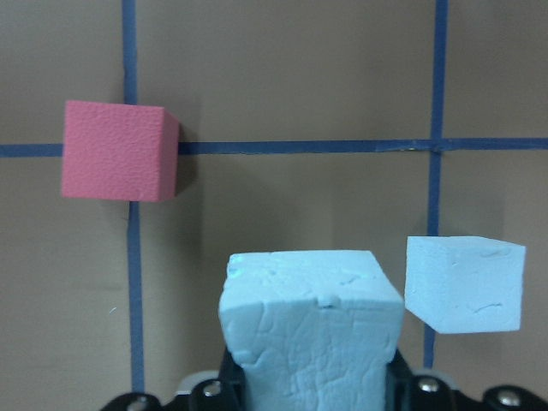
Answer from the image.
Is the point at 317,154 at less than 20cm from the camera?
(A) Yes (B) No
B
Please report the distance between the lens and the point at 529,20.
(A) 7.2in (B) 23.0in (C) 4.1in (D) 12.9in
D
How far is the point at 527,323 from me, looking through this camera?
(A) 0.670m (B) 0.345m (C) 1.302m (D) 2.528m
B
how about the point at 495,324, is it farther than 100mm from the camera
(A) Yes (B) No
A
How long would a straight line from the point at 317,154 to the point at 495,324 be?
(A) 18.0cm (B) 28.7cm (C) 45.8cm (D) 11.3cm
A
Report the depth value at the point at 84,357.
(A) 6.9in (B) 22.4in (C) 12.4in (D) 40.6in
C
